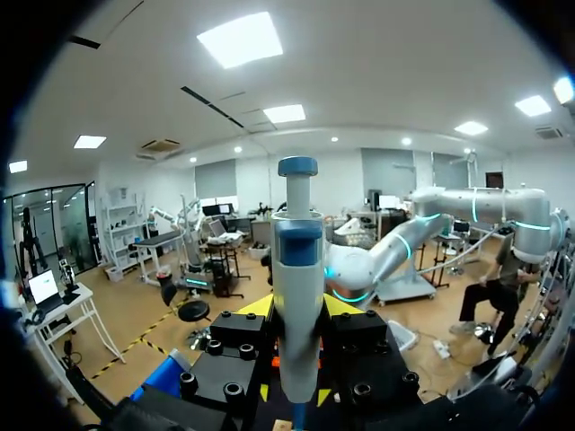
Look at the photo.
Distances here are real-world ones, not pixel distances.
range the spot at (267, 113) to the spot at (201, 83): 1.26 metres
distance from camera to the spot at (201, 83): 1.45 metres
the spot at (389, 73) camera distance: 1.41 metres
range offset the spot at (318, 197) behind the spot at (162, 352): 4.15 metres
